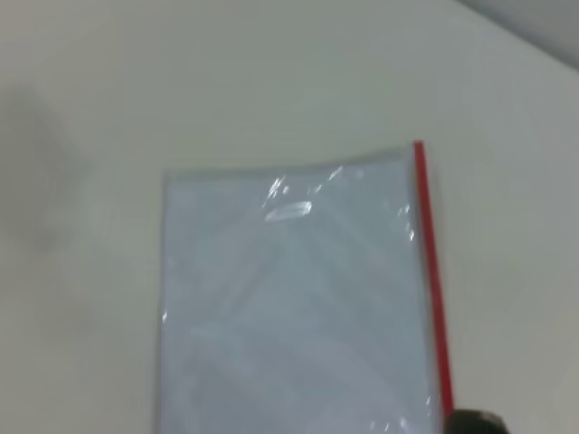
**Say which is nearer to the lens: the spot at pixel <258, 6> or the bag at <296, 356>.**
bag at <296, 356>

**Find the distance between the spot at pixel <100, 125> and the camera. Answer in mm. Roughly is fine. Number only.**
797

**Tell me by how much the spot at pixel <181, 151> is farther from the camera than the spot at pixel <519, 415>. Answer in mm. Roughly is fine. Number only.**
126

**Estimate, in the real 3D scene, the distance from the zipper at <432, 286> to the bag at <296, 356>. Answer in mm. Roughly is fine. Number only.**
126

